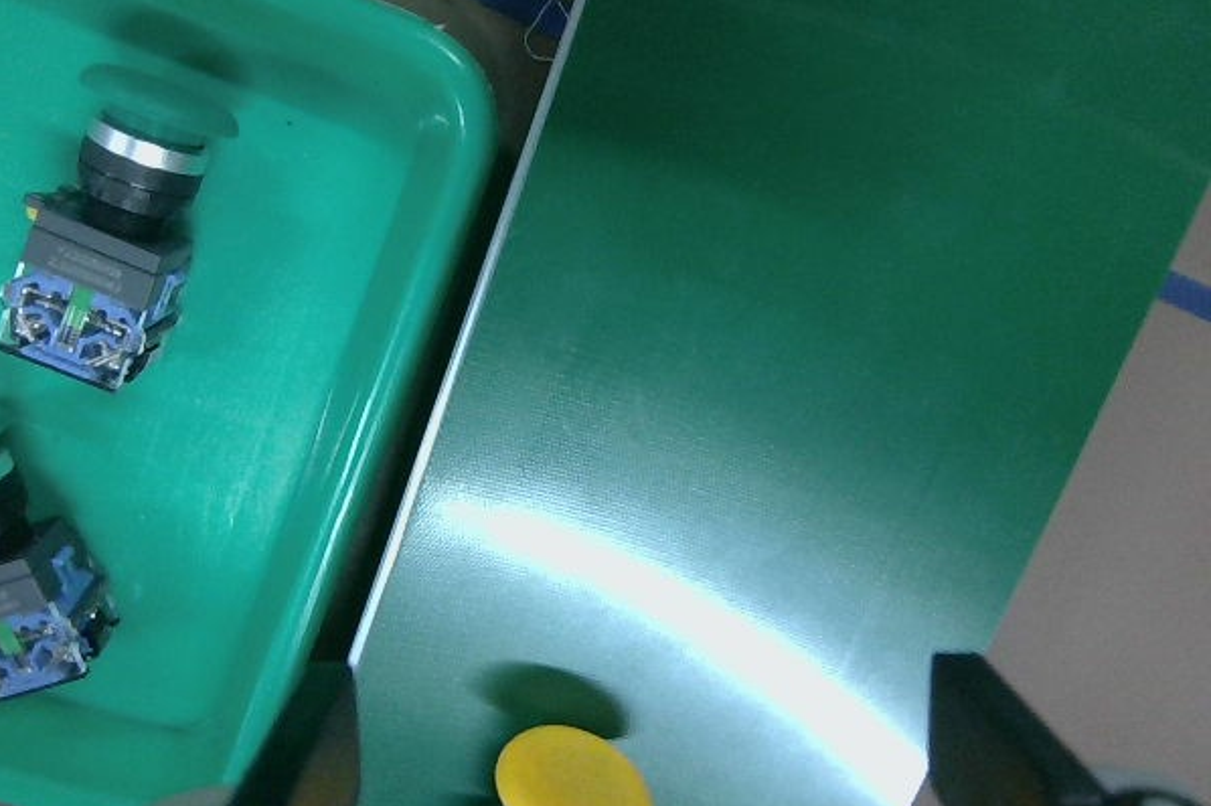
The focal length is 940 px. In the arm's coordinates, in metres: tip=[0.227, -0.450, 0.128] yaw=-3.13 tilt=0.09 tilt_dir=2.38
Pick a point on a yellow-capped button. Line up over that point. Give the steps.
Yellow-capped button: pixel (559, 776)
Spot straight below the gripper: (598, 534)
Gap right in the image ≈ -0.012 m
Gap up in the image ≈ -0.057 m
Image right, in the arm's axes = (cos(yaw), sin(yaw)) = (cos(-3.13), sin(-3.13)) = (-1.000, -0.012)
Image up, in the arm's axes = (-sin(yaw), cos(yaw)) = (0.012, -1.000)
Move = gap right · image right + gap up · image up = -0.012 · (-1.000, -0.012) + (-0.057) · (0.012, -1.000) = (0.011, 0.057) m
New position = tip + move = (0.227, -0.450) + (0.011, 0.057) = (0.238, -0.393) m
Distance to move = √(0.011² + 0.057²) = 0.058 m
Lined up before moving (within 0.02 m)? 0.058 ≥ 0.02, so no
